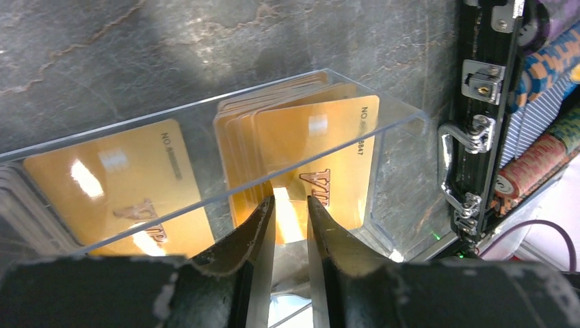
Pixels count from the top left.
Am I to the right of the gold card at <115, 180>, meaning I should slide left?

Yes.

